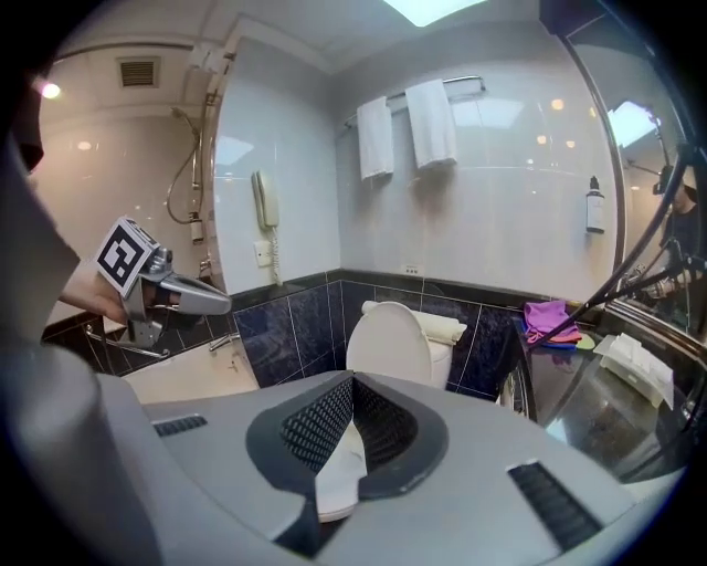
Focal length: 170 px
How far into the scene is the spot at pixel column 221, row 234, counting from the camera, in cm? Format: JSON
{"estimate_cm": 45.1}
How far into the scene is the spot at pixel column 351, row 345, counting from the camera, in cm? Format: JSON
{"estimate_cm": 66.2}
How far into the scene is the spot at pixel column 235, row 287, counting from the camera, in cm? Format: JSON
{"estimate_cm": 52.0}
How far into the scene is the spot at pixel column 483, row 305, counting from the camera, in cm? Format: JSON
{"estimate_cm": 51.5}
How far into the scene is the spot at pixel column 421, row 368, counting from the camera, in cm? Format: JSON
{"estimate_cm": 48.7}
How far into the scene is the spot at pixel column 487, row 307, counting from the camera, in cm? Format: JSON
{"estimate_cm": 50.5}
